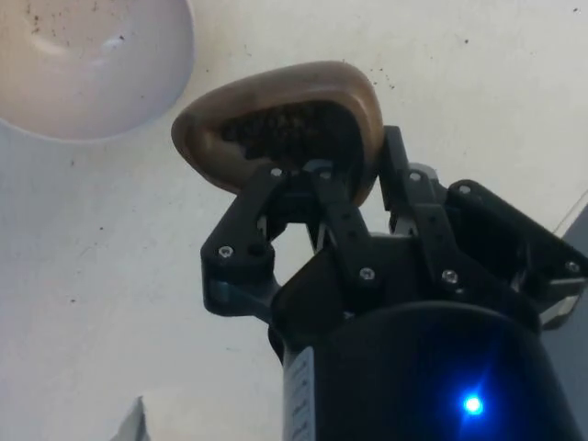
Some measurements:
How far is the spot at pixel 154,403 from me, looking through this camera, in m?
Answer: 0.602 metres
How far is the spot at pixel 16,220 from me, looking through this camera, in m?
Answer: 0.397 metres
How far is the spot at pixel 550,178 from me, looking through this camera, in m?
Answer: 0.562 metres
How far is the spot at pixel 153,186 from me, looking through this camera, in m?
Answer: 0.416 metres
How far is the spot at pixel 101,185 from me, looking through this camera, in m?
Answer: 0.400 metres
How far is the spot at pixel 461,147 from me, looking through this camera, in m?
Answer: 0.492 metres
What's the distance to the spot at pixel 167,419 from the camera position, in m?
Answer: 0.632 metres
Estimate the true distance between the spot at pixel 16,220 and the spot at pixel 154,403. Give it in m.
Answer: 0.284 metres
